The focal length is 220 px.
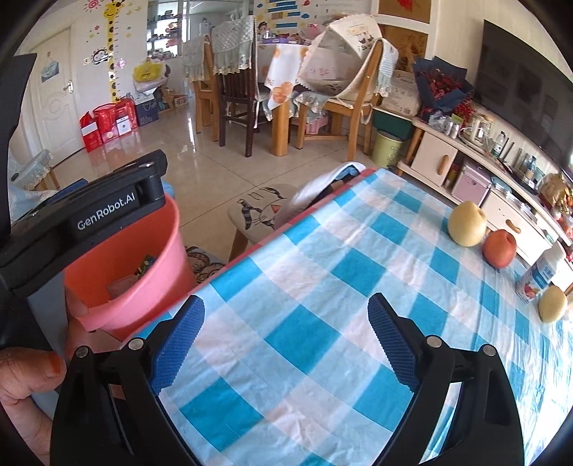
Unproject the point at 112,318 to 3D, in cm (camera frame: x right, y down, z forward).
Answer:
(-16.8, 7.7, 15.1)

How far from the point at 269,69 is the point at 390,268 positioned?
3.923ft

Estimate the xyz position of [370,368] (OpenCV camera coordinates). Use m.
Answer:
(0.082, 0.130, 0.180)

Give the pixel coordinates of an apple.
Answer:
(499, 247)

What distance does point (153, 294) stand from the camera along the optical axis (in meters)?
0.193

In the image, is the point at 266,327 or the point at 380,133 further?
the point at 380,133

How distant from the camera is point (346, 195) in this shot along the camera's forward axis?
364mm

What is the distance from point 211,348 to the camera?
185mm

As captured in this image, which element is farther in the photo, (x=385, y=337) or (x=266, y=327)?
(x=266, y=327)

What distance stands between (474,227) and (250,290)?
0.364 meters

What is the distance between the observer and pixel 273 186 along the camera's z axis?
71.8 cm

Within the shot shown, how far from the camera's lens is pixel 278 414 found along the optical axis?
147 millimetres

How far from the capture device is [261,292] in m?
0.235

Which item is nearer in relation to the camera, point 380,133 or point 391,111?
point 391,111

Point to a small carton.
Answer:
[537,276]

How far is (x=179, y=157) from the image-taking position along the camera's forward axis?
1434 millimetres

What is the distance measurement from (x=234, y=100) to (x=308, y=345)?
1.469 meters

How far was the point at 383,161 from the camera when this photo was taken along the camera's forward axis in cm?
143.2

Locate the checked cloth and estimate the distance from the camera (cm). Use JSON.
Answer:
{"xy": [322, 272], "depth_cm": 26.0}

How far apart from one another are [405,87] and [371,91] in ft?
1.106
